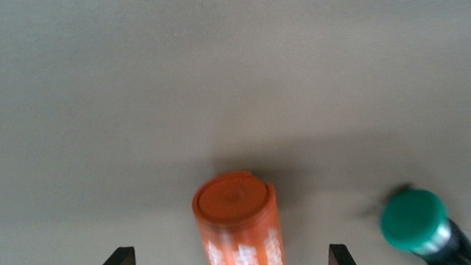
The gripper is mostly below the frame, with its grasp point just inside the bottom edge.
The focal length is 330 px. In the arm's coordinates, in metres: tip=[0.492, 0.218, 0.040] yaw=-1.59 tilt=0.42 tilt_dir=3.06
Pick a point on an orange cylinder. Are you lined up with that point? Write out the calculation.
Orange cylinder: pixel (242, 248)
Where the gripper would land: (234, 249)
Gap right in the image ≈ 0.004 m
Gap up in the image ≈ 0.000 m
Image right, in the arm's axes = (cos(yaw), sin(yaw)) = (cos(-1.59), sin(-1.59)) = (-0.019, -1.000)
Image up, in the arm's axes = (-sin(yaw), cos(yaw)) = (1.000, -0.019)
Move = gap right × image right + gap up × image up = 0.004 × (-0.019, -1.000) + 0.000 × (1.000, -0.019) = (0.000, -0.004) m
Goal = tip + move = (0.492, 0.218) + (0.000, -0.004) = (0.492, 0.214) m
Length of the move = √(0.000² + (-0.004)²) = 0.004 m
Lined up (within 0.02 m)? 0.004 < 0.02, so yes
